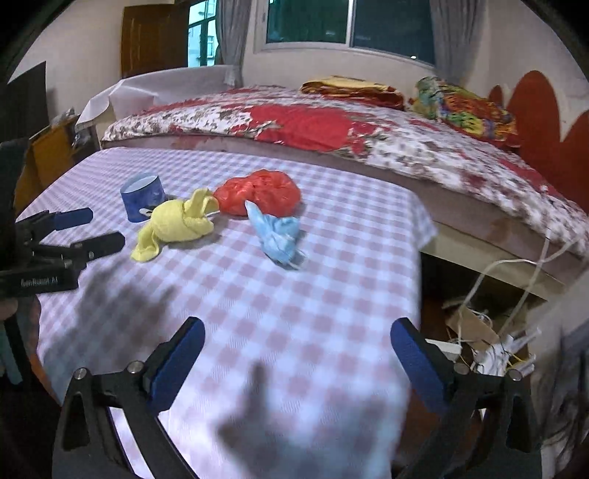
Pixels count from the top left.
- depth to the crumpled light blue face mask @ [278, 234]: 219 millimeters
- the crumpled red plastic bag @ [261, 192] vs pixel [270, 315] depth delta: 75 millimeters
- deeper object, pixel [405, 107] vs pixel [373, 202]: Pixel [405, 107]
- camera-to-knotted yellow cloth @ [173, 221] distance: 219 millimeters
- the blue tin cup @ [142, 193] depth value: 265 millimeters
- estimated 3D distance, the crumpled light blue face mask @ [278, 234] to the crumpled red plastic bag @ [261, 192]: 75 millimeters
